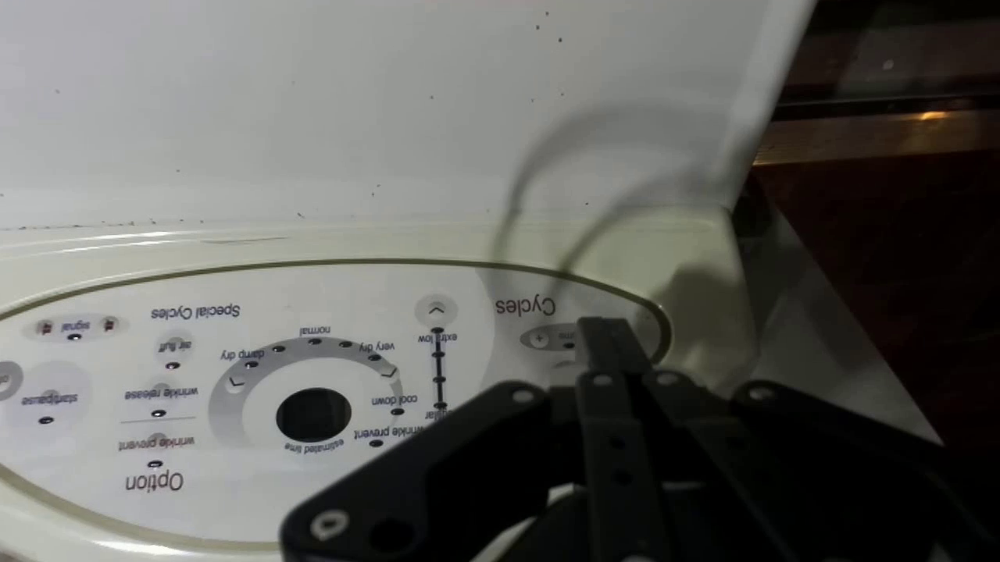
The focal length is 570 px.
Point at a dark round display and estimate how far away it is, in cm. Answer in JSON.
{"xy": [313, 414], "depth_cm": 27.2}
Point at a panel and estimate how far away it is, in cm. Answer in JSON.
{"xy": [258, 508], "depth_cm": 25.8}
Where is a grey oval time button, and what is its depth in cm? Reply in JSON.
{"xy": [541, 337], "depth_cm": 29.3}
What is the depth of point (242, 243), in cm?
29.7
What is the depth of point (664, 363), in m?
0.292
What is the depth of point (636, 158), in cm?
30.0
